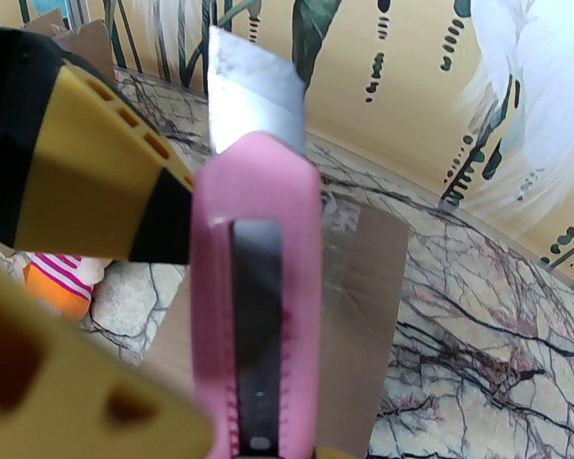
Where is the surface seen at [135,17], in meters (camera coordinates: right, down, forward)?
(-0.271, -0.398, 0.572)

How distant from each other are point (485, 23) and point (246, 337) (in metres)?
0.432

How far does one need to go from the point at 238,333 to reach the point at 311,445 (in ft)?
0.113

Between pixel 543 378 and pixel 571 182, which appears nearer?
pixel 543 378

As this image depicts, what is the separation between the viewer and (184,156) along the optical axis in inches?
20.31

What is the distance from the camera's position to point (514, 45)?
0.324 m

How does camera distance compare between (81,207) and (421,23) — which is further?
(421,23)

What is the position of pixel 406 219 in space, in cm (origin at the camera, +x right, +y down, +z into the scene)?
(16.0, -1.4, 48.6)

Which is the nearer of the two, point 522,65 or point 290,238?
point 290,238

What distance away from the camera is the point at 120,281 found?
393mm

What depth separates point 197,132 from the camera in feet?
1.797

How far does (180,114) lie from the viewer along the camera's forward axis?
0.574 m

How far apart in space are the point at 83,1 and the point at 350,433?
847 millimetres

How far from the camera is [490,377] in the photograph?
0.363m

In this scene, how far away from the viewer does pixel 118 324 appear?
1.195 ft

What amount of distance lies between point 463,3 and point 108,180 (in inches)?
16.47

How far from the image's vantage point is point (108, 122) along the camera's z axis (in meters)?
0.085
